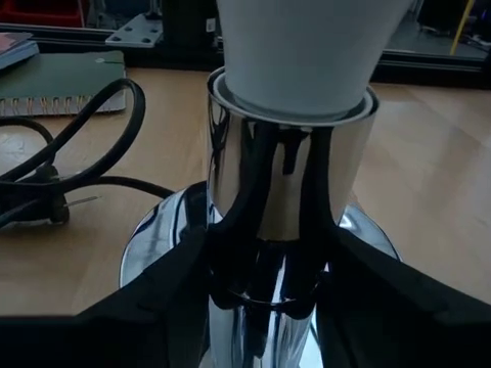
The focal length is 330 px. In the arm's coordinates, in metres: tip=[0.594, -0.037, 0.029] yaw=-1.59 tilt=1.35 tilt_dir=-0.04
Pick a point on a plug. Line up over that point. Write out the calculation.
Plug: at (10, 199)
Where the gripper would land: (251, 338)
Gap right in the image: about -0.121 m
Gap up in the image: about 0.052 m
Image right, in the arm's axes = (cos(yaw), sin(yaw)) = (cos(-1.59), sin(-1.59)) = (-0.019, -1.000)
Image up, in the arm's axes = (-sin(yaw), cos(yaw)) = (1.000, -0.019)
Move = gap right * image right + gap up * image up = -0.121 * (-0.019, -1.000) + 0.052 * (1.000, -0.019) = (0.054, 0.120) m
New position = tip + move = (0.594, -0.037) + (0.054, 0.120) = (0.648, 0.083) m
Distance to move = sqrt(0.054^2 + 0.120^2) = 0.132 m
Lined up already (within 0.02 m)? 0.132 >= 0.02, so no
